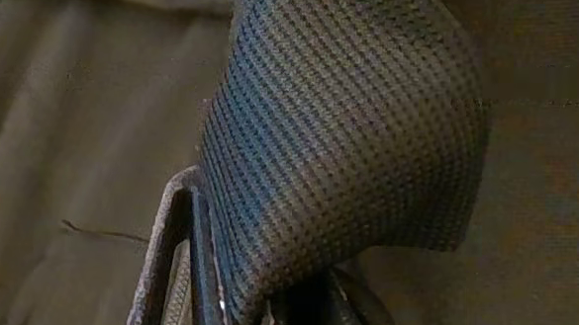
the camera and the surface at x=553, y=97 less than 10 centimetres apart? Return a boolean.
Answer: False
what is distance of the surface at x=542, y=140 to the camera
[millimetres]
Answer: 274 millimetres
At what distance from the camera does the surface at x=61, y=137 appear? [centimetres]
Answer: 38.2 centimetres
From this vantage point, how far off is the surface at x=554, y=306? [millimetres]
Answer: 266 millimetres
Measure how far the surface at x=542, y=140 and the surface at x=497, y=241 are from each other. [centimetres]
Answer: 4.4 centimetres
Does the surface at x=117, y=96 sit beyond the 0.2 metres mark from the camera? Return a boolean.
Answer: True
